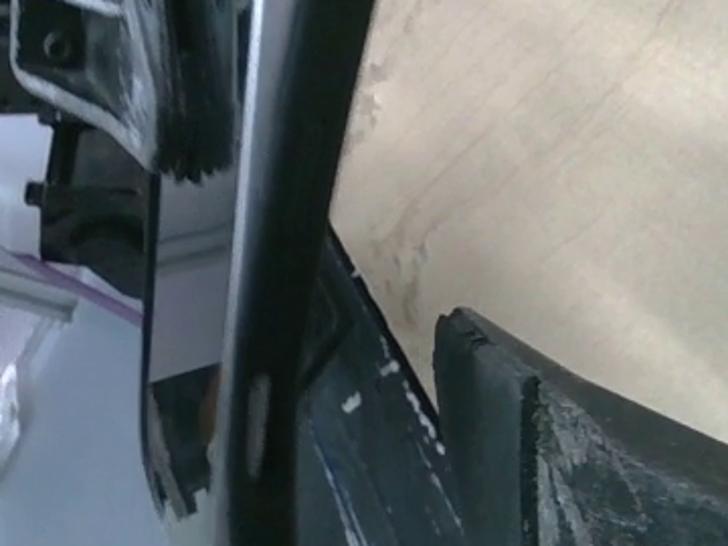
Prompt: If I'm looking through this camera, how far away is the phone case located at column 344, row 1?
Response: ~4.4 inches

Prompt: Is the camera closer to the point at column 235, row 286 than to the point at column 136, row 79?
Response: yes

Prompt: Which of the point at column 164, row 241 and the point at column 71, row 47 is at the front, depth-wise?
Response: the point at column 164, row 241

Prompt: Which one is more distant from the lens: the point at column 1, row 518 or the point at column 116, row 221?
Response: the point at column 1, row 518

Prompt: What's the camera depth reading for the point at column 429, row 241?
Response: ~16.6 inches

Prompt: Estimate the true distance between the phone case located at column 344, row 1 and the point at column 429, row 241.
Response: ~12.3 inches

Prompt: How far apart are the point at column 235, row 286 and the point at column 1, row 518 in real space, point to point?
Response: ~31.3 inches

